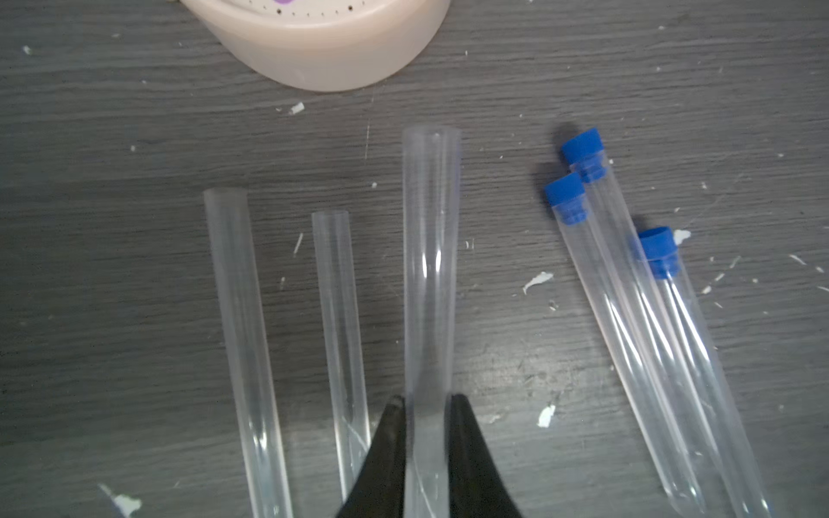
1. Let me know the depth of the blue stopper at column 565, row 191. A rough figure will do.
It's about 13 centimetres away.
2. Give an estimate of the overall length of the blue stopper at column 565, row 191. A rough figure will do.
close to 2 centimetres
3. How far are the test tube at column 226, row 202 and the blue stopper at column 565, row 191 from each other? A rough figure will do.
~15 centimetres
